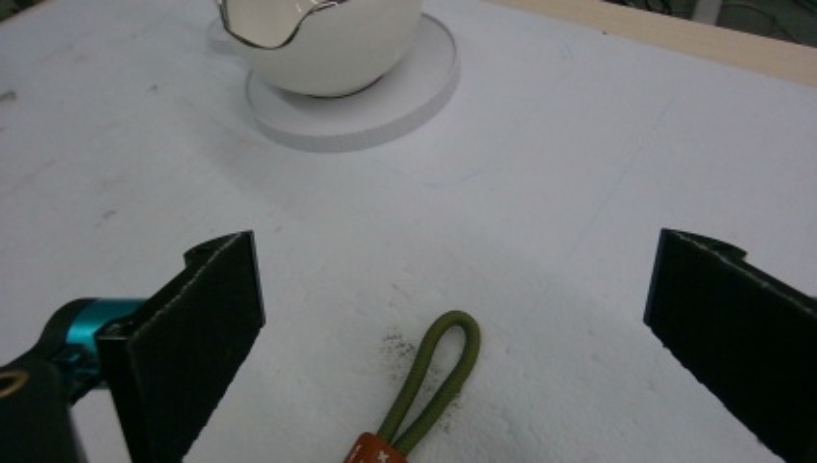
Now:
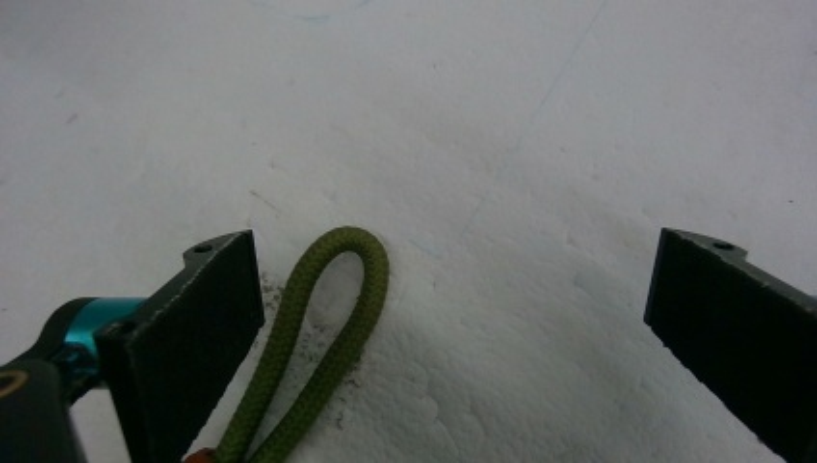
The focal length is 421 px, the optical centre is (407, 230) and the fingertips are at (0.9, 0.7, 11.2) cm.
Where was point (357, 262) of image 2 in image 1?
[461, 332]
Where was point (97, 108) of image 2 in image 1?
[294, 225]
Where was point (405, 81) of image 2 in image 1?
[489, 228]
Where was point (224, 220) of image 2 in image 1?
[375, 301]
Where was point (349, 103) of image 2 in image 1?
[454, 238]
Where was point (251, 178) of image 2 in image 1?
[392, 277]
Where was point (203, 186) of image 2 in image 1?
[361, 278]
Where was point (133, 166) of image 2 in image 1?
[317, 262]
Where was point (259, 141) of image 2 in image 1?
[397, 255]
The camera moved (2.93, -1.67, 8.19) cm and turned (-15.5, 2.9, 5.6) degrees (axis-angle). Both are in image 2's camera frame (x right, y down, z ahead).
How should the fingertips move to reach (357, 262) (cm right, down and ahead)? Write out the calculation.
In image 1: (461, 332)
Lens distortion: small
With the camera's turn undone = (461, 332) rotated by (15.5, -2.9, -5.6) degrees = (442, 212)
Parallax in x = 442 − 357 = 85 px
Pixels from centre = 442 − 407 = 35 px
Depth = (focal length × move right − pixels from centre × move ahead) / parallax = (421 × 2.93 − 35 × 8.19) / 85 = (1233.53 − 286.65) / 85 = 946.88 / 85 = 11.1 cm
Right of the camera = (x − centre x) × depth / focal length = (357 − 407) × 11.1 / 421 = -1.3 cm
Down from the camera = (y − centre y) × depth / focal length = (262 − 230) × 11.1 / 421 = 0.8 cm
Offset = (right, down, depth) − fingertips = (-1.3, 0.8, 11.1) − (0.9, 0.7, 11.2) = (-2.2, 0.1, -0.1) cm
Between the fingers? maybe
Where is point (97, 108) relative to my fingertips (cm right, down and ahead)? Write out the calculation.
In image 1: (294, 225)
Lens distortion: small
With the camera's turn undone = (294, 225) rotated by (15.5, -2.9, -5.6) degrees = (260, 120)
Parallax in x = 260 − 97 = 163 px
Pixels from centre = 260 − 407 = -147 px
Depth = (focal length × move right − pixels from centre × move ahead) / parallax = (421 × 2.93 − (-147) × 8.19) / 163 = (1233.53 − (-1203.93)) / 163 = 2437.46 / 163 = 15.0 cm
Right of the camera ≈ -11.2 cm
Down from the camera ≈ -4.4 cm
Offset = (right, down, depth) − fingertips = (-11.2, -4.4, 15.0) − (0.9, 0.7, 11.2) = (-12.1, -5.1, 3.8) cm
Between the fingers? no
